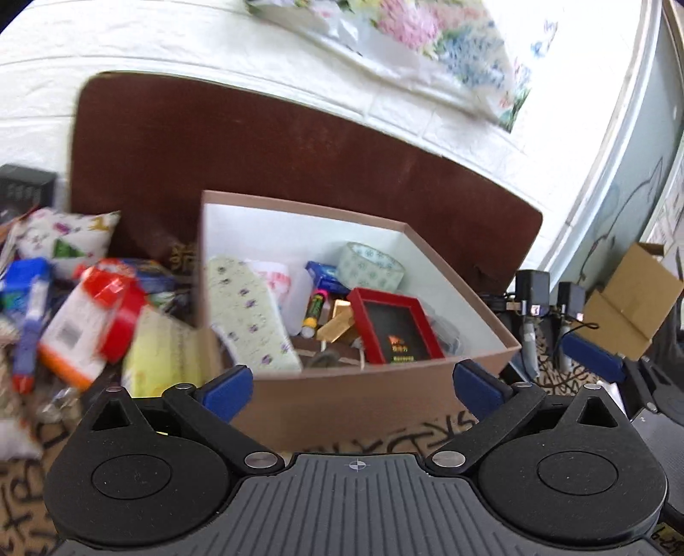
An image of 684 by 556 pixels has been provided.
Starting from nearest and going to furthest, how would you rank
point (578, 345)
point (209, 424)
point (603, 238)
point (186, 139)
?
point (209, 424) < point (578, 345) < point (186, 139) < point (603, 238)

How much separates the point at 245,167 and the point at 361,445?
33.8cm

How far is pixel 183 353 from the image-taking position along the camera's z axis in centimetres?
25.1

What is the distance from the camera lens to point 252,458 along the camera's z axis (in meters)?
0.061

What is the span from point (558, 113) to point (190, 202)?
733mm

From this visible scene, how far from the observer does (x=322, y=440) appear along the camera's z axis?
0.258 m

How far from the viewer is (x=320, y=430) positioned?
24.1 centimetres

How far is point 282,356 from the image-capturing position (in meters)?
0.278

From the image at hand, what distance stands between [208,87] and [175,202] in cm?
14.5

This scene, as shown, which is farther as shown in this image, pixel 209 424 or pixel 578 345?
pixel 578 345

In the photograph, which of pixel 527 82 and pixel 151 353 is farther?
pixel 527 82

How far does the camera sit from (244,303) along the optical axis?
31.1cm

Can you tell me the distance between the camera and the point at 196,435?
69mm

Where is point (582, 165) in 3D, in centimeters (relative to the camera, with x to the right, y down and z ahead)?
(62.2, -34.1, 66.0)

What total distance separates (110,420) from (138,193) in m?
0.342

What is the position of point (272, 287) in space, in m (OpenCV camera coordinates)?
(-0.095, -0.004, 0.366)

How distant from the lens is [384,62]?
0.333 meters

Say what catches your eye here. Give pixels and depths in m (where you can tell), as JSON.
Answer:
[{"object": "yellow pack", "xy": [165, 355], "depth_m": 0.228}, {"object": "gold bar-shaped pack", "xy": [338, 323], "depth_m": 0.357}, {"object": "red tape roll", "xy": [118, 317], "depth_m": 0.202}, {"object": "small printed white cushion", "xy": [69, 240]}, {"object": "red-framed dark case", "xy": [396, 325], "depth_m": 0.360}, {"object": "cream floral insole", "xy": [250, 317], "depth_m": 0.301}]
